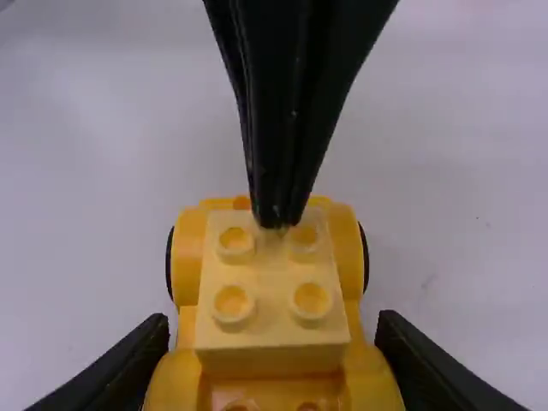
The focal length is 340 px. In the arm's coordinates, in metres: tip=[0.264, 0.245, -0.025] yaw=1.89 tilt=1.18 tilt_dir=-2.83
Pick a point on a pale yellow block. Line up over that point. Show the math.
Pale yellow block: at (274, 292)
Spot straight below the gripper: (277, 332)
Offset right in the picture ≈ -0.001 m
Offset up in the picture ≈ -0.001 m
Picture right, in the arm's axes = (cos(yaw), sin(yaw)) = (cos(1.89), sin(1.89)) = (-0.314, 0.949)
Picture up, in the arm's axes = (-sin(yaw), cos(yaw)) = (-0.949, -0.314)
Move = offset right * picture right + offset up * picture up = -0.001 * (-0.314, 0.949) + (-0.001) * (-0.949, -0.314) = (0.001, -0.001) m
New position = tip + move = (0.264, 0.245) + (0.001, -0.001) = (0.265, 0.244) m
Length of the move = sqrt(0.001^2 + (-0.001)^2) = 0.001 m
Lined up already (within 0.02 m)? 0.001 < 0.02, so yes
